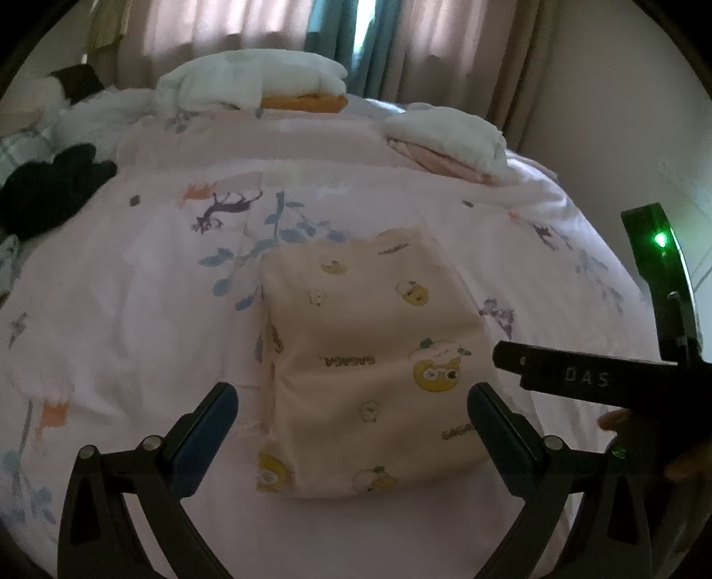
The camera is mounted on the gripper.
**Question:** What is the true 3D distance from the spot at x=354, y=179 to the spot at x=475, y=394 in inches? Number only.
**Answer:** 16.8

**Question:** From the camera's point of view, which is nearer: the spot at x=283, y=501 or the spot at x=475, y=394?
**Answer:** spot at x=475, y=394

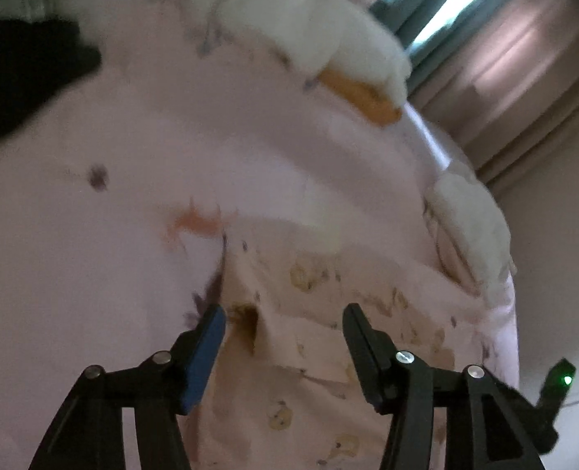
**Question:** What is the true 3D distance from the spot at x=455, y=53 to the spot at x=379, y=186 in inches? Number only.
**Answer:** 38.4

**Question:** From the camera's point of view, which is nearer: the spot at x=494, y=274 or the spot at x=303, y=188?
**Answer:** spot at x=303, y=188

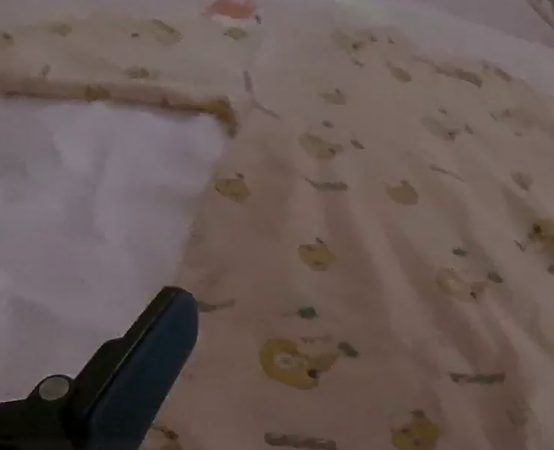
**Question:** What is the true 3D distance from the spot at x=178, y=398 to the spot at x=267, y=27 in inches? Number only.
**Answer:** 14.7

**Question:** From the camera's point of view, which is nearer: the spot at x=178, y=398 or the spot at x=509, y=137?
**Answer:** spot at x=178, y=398

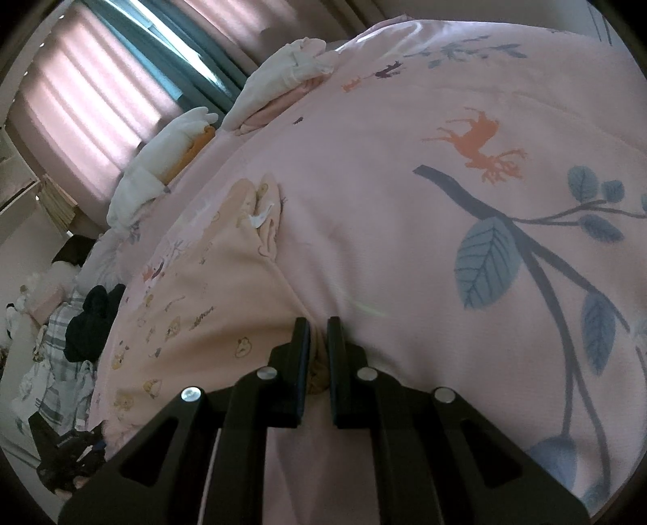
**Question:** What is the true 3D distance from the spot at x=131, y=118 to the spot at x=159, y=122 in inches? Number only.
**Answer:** 8.3

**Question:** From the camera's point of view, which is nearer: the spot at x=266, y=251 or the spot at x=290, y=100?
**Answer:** spot at x=266, y=251

